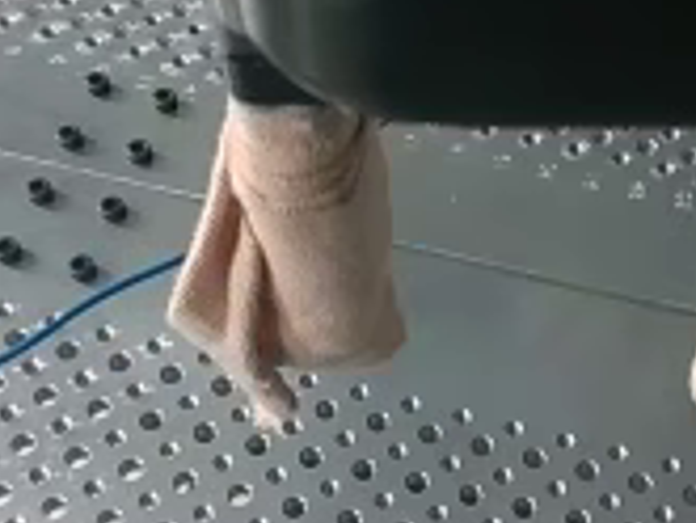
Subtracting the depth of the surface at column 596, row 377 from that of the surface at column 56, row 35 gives 4 inches.
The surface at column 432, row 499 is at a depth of 18 inches.
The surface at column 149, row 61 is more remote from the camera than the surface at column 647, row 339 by 3 inches.
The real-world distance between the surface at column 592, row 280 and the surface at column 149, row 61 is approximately 9 inches.
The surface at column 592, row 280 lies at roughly 20 inches from the camera.
